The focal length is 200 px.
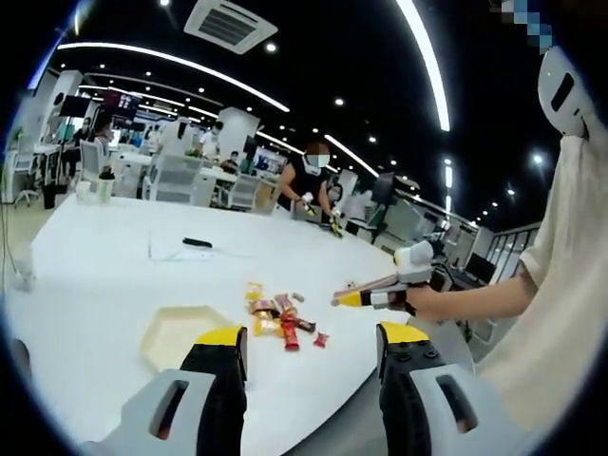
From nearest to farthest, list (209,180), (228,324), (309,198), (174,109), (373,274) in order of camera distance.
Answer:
1. (228,324)
2. (373,274)
3. (309,198)
4. (209,180)
5. (174,109)

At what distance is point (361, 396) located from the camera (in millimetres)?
320

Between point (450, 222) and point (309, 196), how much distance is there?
16.439ft

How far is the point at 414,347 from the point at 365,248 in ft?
5.584

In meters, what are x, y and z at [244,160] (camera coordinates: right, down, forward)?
(-1.296, -1.500, 3.822)

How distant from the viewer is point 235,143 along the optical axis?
493.3 centimetres

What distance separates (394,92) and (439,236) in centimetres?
395.5

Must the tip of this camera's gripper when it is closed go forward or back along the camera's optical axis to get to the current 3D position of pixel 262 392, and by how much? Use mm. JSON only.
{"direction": "forward", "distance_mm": 139}

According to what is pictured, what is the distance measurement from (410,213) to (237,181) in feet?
15.138

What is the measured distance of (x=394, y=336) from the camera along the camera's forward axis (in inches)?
3.43

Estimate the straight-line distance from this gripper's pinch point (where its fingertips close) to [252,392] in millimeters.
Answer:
274

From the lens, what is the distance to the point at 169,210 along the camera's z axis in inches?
33.63

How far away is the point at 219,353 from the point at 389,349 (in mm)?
79

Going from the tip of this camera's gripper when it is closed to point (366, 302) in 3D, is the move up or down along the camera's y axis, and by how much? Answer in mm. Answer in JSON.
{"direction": "down", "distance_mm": 78}

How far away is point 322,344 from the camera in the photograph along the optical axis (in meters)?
0.439

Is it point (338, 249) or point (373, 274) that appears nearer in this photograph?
point (373, 274)

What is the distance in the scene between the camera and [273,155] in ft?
17.315

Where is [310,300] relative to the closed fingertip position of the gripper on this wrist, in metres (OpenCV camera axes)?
(0.011, 0.169, 0.503)

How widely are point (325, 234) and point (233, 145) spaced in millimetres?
4621

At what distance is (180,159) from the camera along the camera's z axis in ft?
4.943

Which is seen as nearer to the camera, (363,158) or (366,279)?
(366,279)

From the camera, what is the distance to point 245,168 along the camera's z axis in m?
3.859

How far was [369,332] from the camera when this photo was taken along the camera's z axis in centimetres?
55.0

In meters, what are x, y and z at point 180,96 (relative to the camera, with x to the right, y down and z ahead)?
(-3.665, -3.952, 3.952)

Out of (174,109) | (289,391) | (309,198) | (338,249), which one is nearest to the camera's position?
(289,391)

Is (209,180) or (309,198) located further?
(209,180)

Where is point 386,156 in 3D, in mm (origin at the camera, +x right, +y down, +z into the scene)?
(2140, -2087, 4915)
